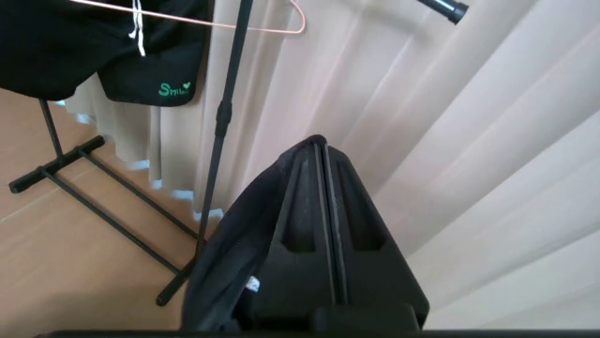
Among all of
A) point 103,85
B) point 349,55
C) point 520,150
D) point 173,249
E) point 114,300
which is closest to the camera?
point 520,150

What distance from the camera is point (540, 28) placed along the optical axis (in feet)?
1.582

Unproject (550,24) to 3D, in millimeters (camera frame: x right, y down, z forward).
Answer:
(390, -228, 475)

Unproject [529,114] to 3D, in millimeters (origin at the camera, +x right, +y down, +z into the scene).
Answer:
(418, -104, 557)

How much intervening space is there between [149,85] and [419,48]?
71.7cm

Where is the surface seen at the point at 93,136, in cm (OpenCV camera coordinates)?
(-101.4, -16.7, 147.3)

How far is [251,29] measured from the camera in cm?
79.1

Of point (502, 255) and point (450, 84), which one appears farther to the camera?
point (502, 255)

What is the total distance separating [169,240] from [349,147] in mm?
907

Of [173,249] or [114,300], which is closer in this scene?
[114,300]

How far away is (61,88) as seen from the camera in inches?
29.86

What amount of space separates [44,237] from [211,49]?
0.990 metres

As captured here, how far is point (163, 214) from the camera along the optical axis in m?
1.336

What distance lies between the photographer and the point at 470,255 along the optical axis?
792 mm

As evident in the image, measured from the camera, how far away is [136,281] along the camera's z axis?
114.7cm

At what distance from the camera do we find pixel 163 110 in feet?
3.387

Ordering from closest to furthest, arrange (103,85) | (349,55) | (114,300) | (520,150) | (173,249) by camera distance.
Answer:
1. (520,150)
2. (349,55)
3. (103,85)
4. (114,300)
5. (173,249)

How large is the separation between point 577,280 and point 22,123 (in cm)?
209.2

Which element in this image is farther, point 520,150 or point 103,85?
point 103,85

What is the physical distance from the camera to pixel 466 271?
825 mm

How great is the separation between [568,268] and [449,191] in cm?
29.2

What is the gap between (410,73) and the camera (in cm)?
62.8

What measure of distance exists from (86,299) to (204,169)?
61.1 cm
